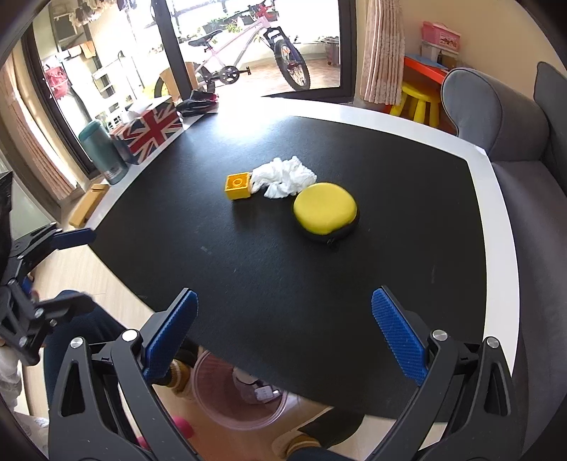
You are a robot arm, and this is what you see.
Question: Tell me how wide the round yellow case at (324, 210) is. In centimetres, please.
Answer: 7.0 centimetres

